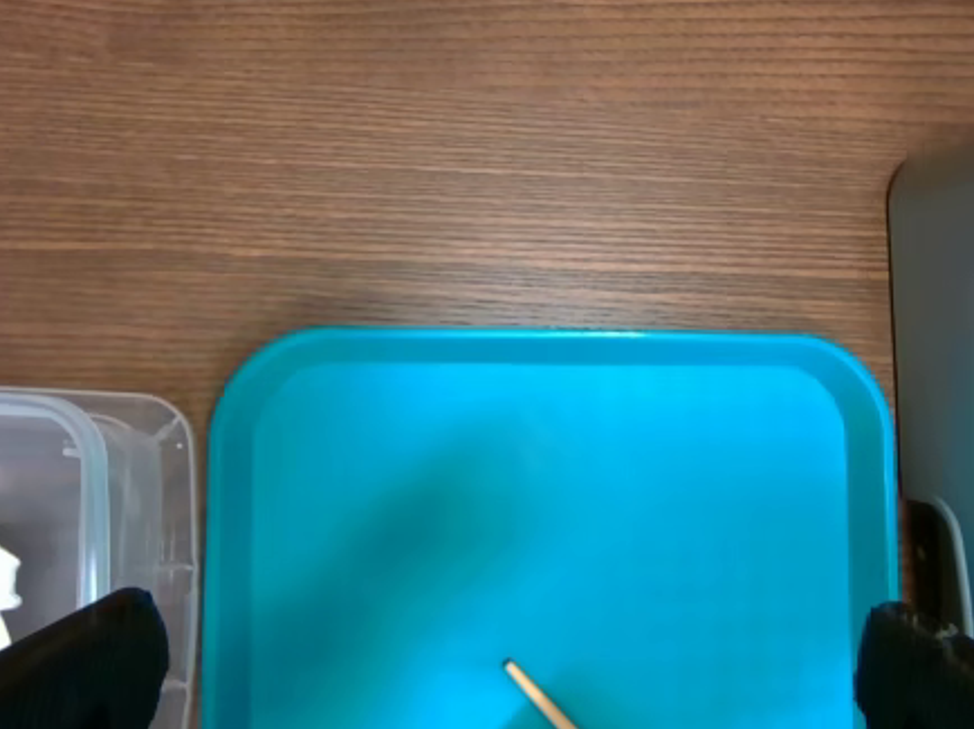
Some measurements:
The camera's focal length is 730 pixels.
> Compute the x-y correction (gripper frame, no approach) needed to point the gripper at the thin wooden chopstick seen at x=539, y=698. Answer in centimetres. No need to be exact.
1 cm right; 19 cm down
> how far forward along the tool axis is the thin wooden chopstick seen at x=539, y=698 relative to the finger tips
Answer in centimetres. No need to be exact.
Approx. 15 cm
